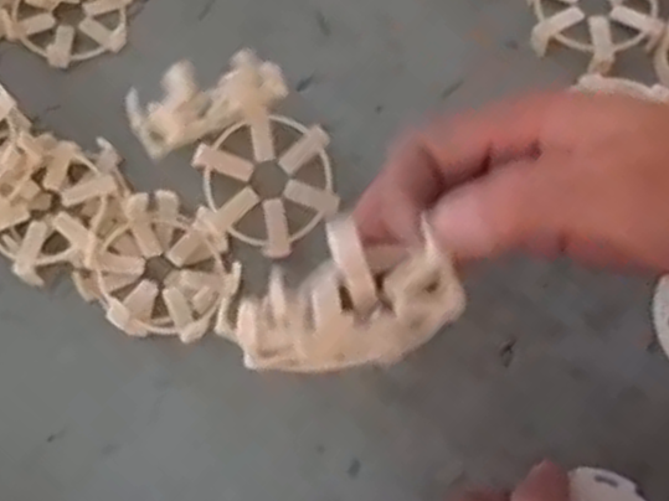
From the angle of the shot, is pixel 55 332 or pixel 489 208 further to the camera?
pixel 55 332

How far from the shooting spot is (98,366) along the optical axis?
0.406m

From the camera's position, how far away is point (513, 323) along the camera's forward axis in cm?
41.4

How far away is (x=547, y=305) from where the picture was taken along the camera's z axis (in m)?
0.417

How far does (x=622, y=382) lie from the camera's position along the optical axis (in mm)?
406

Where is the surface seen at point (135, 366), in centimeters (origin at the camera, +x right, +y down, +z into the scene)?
(-8.3, 4.8, 40.5)

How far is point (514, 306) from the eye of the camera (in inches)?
16.36

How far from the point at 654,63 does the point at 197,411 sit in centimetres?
26.7

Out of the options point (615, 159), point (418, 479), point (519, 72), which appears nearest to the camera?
point (615, 159)

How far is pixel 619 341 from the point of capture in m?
0.412

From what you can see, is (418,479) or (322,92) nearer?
(418,479)

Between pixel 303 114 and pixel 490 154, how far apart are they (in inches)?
6.29

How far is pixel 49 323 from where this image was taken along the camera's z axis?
1.364 ft

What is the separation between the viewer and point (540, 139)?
0.314 m

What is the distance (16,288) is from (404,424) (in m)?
0.177

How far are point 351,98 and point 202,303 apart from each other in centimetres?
12.6

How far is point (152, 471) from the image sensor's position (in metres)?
0.393

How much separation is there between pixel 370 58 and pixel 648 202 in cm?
20.7

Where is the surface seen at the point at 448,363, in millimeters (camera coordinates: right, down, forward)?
(46, 46, 406)

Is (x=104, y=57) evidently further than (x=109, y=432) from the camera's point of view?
Yes

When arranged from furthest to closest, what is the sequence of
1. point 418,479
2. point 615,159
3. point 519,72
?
point 519,72
point 418,479
point 615,159

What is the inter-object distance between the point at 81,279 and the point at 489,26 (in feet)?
0.757

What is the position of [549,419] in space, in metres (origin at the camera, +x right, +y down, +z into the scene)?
(0.084, 0.067, 0.400)
